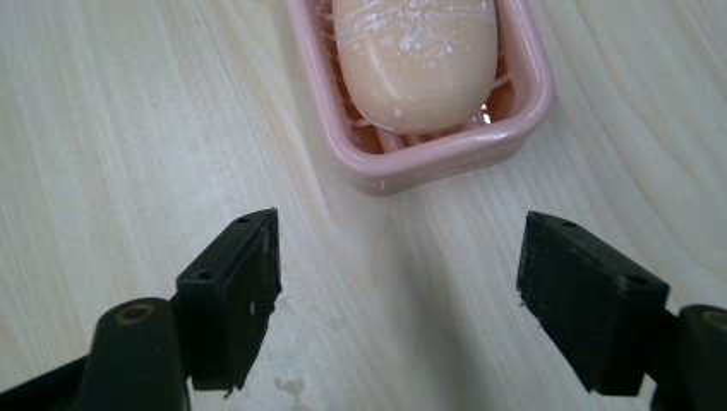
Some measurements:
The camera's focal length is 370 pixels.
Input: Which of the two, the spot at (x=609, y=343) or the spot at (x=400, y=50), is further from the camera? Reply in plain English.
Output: Ranking the spot at (x=609, y=343) and the spot at (x=400, y=50) by depth, the farther comes out as the spot at (x=400, y=50).
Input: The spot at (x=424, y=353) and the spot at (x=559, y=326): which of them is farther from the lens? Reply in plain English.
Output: Of the spot at (x=424, y=353) and the spot at (x=559, y=326), the one with the larger depth is the spot at (x=424, y=353).
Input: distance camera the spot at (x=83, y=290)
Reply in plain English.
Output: Seen from the camera, the spot at (x=83, y=290) lies at a depth of 16.9 cm.
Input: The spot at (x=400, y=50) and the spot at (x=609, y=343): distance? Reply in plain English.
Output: In the real scene, the spot at (x=400, y=50) and the spot at (x=609, y=343) are separated by 10.4 cm, point to point.
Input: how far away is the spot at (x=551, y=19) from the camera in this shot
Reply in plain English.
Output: In camera coordinates, the spot at (x=551, y=19) has a depth of 17.0 cm.
